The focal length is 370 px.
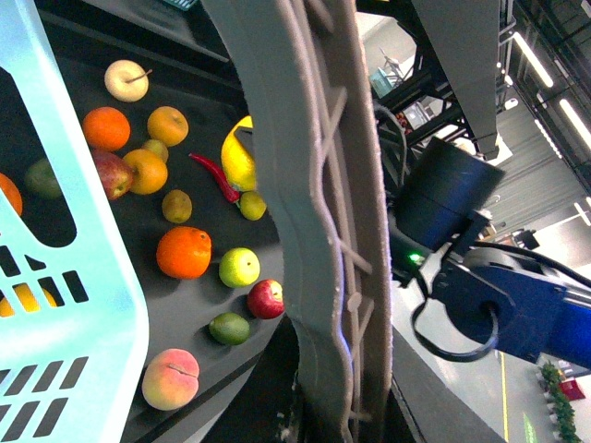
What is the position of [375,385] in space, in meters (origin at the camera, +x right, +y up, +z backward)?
(0.015, -0.029, -0.067)

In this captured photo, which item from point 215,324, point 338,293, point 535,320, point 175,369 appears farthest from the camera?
point 215,324

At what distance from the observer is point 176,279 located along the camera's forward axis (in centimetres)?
65.3

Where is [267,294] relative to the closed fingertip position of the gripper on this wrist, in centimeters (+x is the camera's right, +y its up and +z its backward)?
(-6.4, -11.7, -63.1)

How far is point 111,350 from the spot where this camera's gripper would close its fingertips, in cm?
18.4

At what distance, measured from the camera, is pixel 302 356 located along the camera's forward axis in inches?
2.65

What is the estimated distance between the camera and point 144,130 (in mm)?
767

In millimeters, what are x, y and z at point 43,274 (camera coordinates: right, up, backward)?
(-154, -30, -224)

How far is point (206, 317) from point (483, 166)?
1.757 feet

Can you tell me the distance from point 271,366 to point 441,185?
0.797 feet

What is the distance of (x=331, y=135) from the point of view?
60mm

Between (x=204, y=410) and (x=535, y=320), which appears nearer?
(x=535, y=320)

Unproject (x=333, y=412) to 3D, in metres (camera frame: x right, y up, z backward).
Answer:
(0.007, -0.033, -0.064)

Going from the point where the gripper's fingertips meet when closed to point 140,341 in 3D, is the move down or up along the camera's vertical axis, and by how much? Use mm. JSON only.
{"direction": "down", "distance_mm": 53}

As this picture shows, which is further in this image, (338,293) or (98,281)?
(98,281)

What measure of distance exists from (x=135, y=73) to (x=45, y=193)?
0.33 metres

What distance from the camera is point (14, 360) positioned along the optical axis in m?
0.24

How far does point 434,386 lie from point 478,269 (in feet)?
0.78

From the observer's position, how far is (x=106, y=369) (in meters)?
0.22

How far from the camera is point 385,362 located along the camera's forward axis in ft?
0.22

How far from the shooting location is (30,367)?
0.23 metres

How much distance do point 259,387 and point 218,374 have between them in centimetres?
61.4

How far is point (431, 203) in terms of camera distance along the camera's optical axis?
0.28m

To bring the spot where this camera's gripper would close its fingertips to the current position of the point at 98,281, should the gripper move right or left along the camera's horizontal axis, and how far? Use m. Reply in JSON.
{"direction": "left", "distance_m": 0.135}

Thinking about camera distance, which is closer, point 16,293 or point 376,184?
point 376,184

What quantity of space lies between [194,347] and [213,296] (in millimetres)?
109

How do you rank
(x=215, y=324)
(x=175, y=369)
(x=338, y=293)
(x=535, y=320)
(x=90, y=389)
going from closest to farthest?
(x=338, y=293) < (x=90, y=389) < (x=535, y=320) < (x=175, y=369) < (x=215, y=324)
